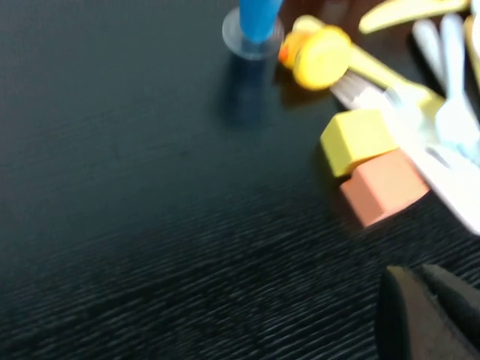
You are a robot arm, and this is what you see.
### Cutting the print down the middle and keeping only the left piece, would you still have most of the orange cube seen at (385, 184)?
[A] yes
[B] no
[B]

### After turning this image 90 degrees to the right, is the orange cube seen at (385, 184) in the bottom or top half?
[A] bottom
[B] top
[A]

